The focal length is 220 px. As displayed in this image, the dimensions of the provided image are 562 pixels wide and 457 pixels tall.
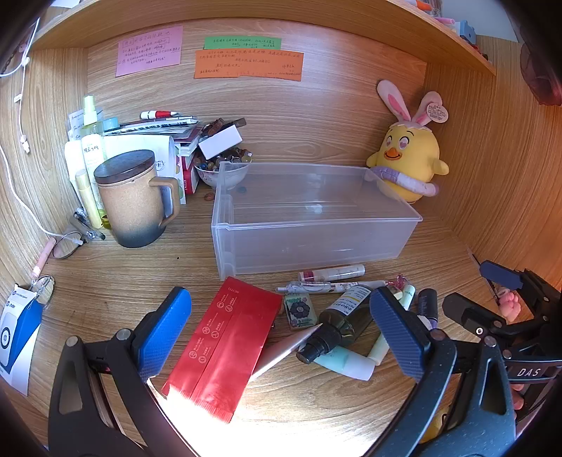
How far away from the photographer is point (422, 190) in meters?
0.34

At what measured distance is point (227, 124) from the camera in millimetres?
342

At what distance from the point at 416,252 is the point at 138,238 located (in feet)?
1.36

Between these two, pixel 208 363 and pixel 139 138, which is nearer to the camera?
pixel 208 363

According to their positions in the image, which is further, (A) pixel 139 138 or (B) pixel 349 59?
(B) pixel 349 59

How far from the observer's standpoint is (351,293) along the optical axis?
0.19 metres

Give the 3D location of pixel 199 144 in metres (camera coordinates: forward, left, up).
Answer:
(0.335, 0.140, 0.143)

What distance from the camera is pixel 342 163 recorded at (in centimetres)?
49.0

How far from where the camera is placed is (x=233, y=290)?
18.4 cm

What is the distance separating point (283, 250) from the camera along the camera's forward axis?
22.7 centimetres

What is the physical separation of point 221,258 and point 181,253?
8.3 centimetres

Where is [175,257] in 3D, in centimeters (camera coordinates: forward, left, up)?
(25.4, 13.6, -3.9)

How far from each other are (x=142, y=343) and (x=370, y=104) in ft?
1.76

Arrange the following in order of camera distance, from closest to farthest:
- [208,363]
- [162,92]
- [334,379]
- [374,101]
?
[208,363], [334,379], [162,92], [374,101]

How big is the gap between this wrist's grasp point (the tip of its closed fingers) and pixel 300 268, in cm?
12.8

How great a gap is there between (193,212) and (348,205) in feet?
0.91

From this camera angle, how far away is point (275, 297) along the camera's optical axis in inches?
7.35

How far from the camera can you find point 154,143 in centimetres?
24.7

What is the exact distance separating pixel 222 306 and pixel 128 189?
0.564 feet

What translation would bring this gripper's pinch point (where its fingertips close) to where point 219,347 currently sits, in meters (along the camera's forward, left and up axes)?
(0.012, 0.047, -0.057)

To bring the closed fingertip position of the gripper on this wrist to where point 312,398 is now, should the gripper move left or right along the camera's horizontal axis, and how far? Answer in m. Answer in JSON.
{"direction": "right", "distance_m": 0.026}

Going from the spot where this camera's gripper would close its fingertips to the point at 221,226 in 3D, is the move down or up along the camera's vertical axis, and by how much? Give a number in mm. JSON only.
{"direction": "up", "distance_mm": 36}

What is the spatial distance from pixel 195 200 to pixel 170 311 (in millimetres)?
309

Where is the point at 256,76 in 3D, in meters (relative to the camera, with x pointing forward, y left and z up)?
(0.341, 0.046, 0.291)

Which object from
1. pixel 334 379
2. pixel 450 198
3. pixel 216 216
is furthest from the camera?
pixel 450 198

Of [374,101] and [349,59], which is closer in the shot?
[349,59]

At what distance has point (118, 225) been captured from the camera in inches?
8.72
